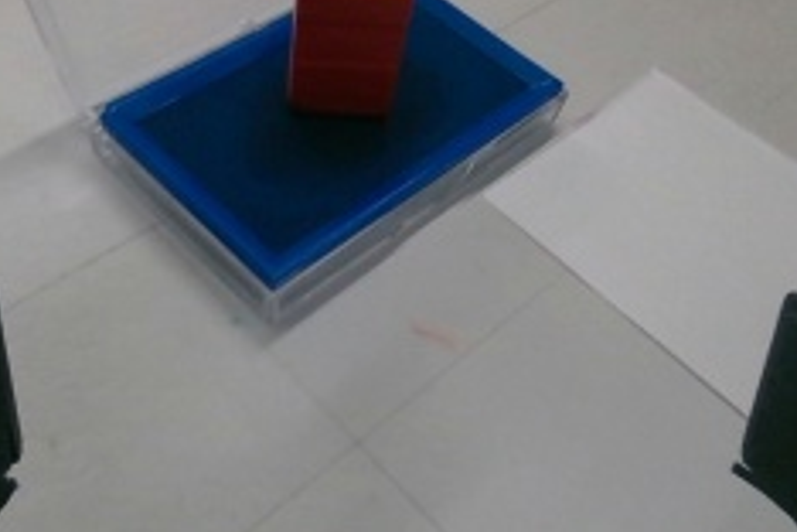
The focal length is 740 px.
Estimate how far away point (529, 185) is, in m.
0.246
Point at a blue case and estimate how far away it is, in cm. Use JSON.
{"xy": [291, 161], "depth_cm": 22.3}
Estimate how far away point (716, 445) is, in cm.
20.5
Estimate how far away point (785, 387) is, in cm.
8.2
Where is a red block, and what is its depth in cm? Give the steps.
Position in the image: (349, 35)
Endpoints: (290, 38), (402, 47)
Size in the image = √((402 − 290)² + (47 − 38)²) = 112 px
True size ≈ 3.3 cm
Depth = focal length × true size / size in the image = 740 × 3.3 / 112 = 21.8 cm
